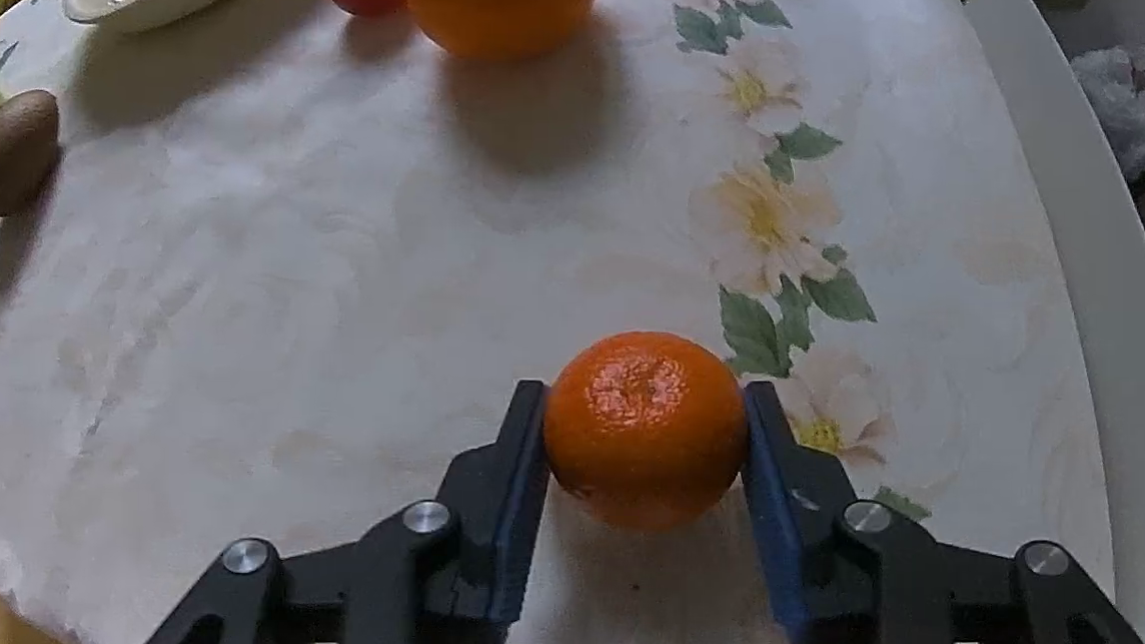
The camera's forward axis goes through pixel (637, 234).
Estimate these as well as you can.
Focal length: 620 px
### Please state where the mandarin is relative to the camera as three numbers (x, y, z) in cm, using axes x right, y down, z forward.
(0.1, 3.0, 9.7)

